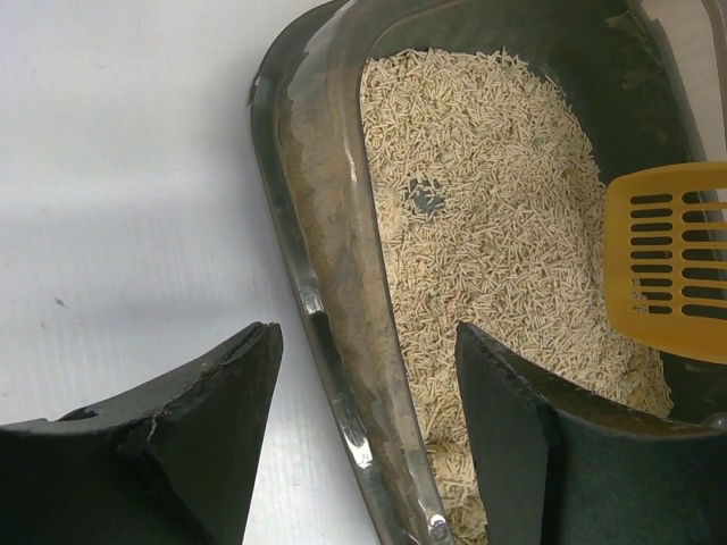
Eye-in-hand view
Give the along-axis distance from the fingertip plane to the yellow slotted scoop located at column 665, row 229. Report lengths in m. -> 0.099 meters
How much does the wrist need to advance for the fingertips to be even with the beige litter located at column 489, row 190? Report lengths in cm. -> 14.6 centimeters
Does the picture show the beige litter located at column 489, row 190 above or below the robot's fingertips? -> Above
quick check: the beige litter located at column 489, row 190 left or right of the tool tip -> Right
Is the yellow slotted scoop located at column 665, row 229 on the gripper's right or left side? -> Right
